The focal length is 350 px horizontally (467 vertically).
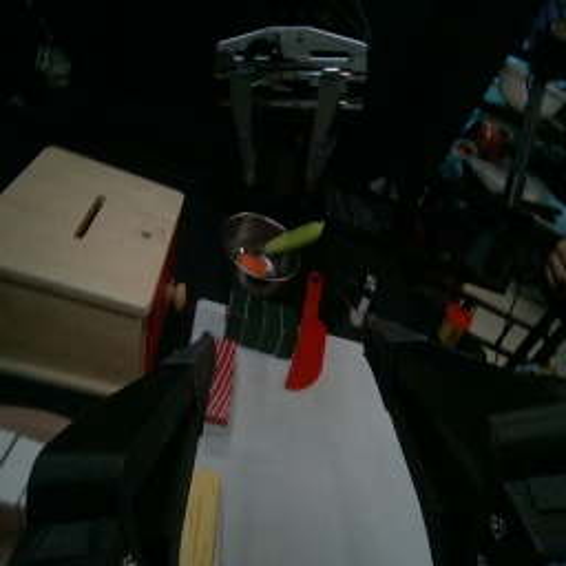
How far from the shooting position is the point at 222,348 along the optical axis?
1.241ft

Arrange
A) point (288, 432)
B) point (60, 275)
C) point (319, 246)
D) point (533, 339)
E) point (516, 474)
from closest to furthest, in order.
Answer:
point (516, 474), point (60, 275), point (288, 432), point (319, 246), point (533, 339)

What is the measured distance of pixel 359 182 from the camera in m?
0.801

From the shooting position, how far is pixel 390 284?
0.625m

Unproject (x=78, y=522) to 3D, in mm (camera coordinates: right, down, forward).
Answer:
(-41, 36, 69)

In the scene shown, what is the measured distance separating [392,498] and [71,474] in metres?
0.375

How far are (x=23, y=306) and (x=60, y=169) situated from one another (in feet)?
0.387

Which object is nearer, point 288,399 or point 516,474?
point 516,474

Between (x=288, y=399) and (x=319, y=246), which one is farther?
(x=319, y=246)

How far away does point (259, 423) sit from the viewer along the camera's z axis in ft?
1.241

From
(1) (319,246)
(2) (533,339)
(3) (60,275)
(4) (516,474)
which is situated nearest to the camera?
(4) (516,474)

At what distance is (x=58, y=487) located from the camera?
69mm

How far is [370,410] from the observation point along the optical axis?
437mm

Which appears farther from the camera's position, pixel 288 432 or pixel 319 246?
pixel 319 246

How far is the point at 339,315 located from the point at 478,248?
0.394 m

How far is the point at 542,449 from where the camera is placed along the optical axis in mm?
72

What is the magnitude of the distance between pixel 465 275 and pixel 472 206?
0.430ft

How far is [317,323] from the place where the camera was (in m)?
0.493

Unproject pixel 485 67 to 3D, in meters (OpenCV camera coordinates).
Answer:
(0.393, -0.320, 0.668)

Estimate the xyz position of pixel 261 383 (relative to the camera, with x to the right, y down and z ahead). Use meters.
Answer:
(-0.025, 0.086, 0.409)

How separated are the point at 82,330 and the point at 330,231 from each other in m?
0.461

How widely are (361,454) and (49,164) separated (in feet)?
1.332

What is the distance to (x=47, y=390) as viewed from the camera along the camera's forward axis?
33.0cm
